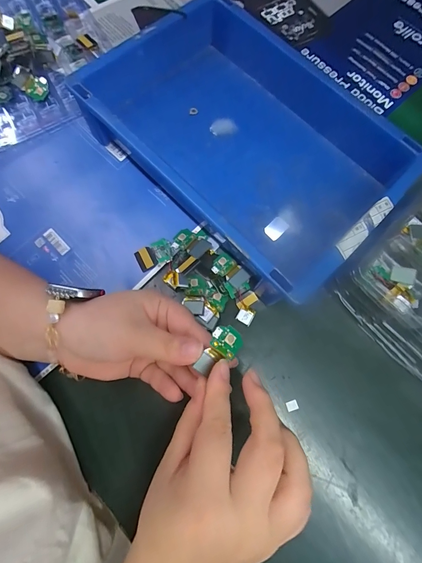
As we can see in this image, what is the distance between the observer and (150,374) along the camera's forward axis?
260mm

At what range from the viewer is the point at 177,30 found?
31.4cm

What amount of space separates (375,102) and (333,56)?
8.8 centimetres

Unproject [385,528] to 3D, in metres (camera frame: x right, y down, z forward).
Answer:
(0.147, 0.206, 0.270)

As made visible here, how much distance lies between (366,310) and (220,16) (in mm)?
354

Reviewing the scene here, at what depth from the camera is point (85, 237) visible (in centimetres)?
31.6

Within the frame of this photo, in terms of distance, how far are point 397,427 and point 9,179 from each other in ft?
1.530

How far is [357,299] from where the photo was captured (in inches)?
10.78

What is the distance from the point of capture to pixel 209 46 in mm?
354

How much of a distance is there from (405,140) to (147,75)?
0.282 metres

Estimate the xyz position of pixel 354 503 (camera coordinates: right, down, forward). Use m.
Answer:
(0.122, 0.187, 0.271)

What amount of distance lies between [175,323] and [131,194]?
0.540 feet

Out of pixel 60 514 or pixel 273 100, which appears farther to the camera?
pixel 273 100

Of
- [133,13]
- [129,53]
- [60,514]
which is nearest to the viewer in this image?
[60,514]

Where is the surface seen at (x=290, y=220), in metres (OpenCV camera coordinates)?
(0.081, -0.063, 0.305)

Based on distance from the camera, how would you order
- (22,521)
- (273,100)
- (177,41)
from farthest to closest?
1. (273,100)
2. (177,41)
3. (22,521)

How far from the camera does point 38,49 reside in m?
0.335

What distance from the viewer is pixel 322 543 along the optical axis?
0.885ft

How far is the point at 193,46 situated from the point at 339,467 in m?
0.467

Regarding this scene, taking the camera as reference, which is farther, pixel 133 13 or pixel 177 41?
pixel 133 13

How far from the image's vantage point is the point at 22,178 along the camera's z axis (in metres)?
0.326

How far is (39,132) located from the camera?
1.091ft

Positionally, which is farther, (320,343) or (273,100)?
(273,100)
